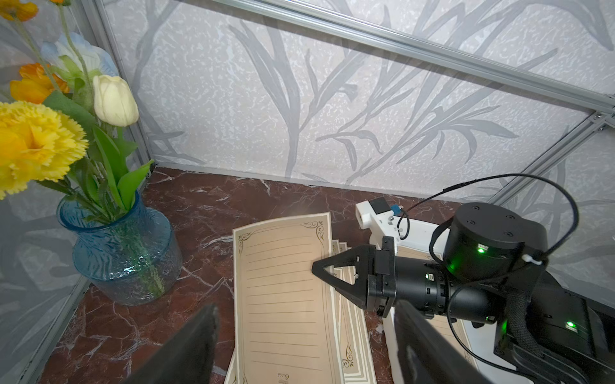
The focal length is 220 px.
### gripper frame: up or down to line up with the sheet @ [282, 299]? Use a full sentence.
To aim directly at the sheet @ [282, 299], the end effector must shift, in its own frame, down.

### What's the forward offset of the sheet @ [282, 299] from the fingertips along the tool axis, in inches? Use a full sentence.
The forward distance from the fingertips along the tool axis to the sheet @ [282, 299] is 5.1 in.

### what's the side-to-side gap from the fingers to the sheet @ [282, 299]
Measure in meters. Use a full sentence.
I need to move sideways to line up with the sheet @ [282, 299], and the move is 0.030 m to the left.

